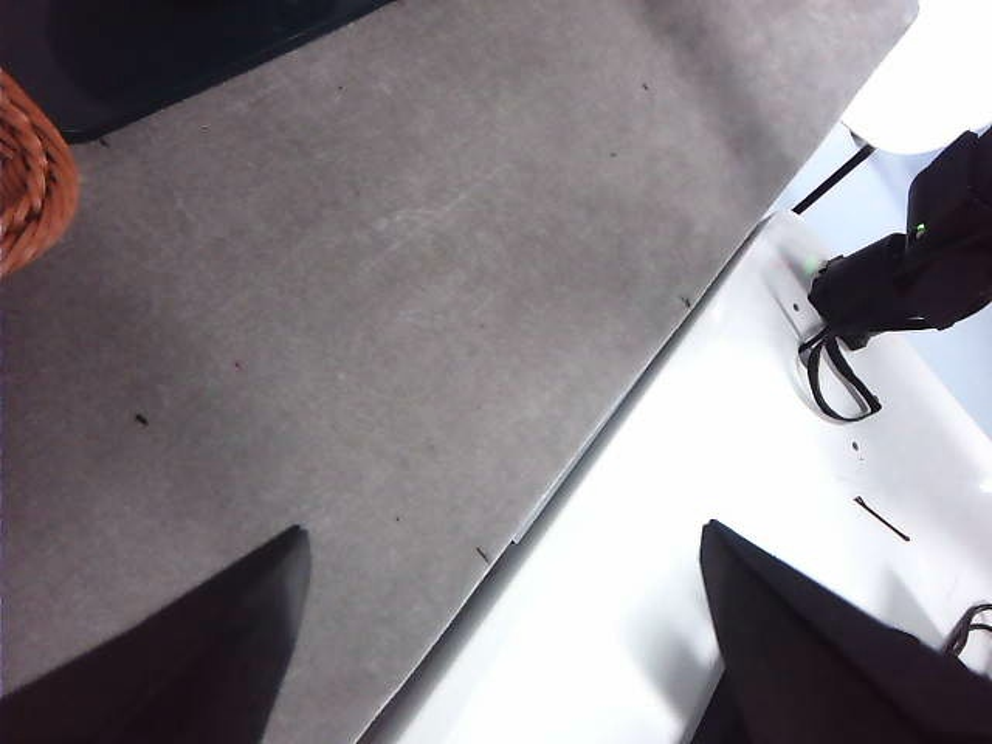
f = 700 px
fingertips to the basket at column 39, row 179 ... 6 in to the left, 2 in up and 5 in forward.
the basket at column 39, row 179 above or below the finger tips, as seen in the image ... Above.
